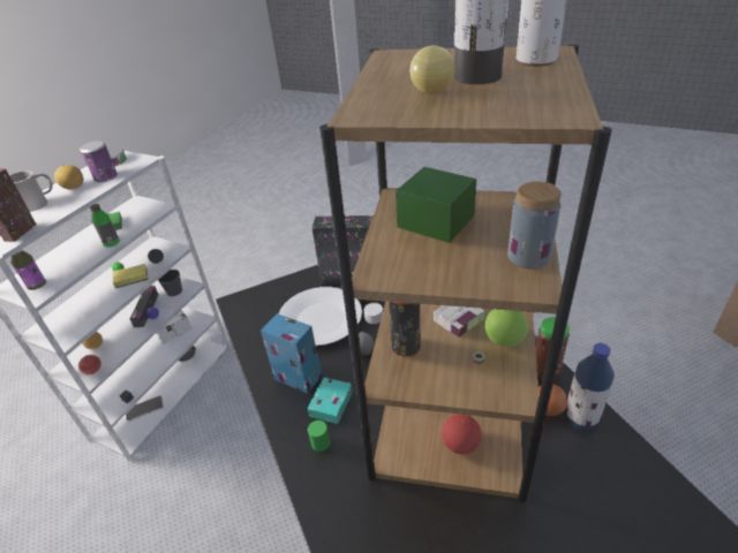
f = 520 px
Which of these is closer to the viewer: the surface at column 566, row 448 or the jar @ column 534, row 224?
The closer one is the jar @ column 534, row 224.
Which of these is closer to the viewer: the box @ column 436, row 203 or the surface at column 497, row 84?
The closer one is the surface at column 497, row 84.
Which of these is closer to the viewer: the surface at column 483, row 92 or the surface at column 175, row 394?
The closer one is the surface at column 483, row 92.
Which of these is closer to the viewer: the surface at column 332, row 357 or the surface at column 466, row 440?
The closer one is the surface at column 466, row 440.
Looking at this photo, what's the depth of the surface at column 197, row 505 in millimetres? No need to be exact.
Maybe 1772 mm.
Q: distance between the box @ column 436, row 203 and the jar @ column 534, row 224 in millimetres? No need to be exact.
Looks like 148 mm.
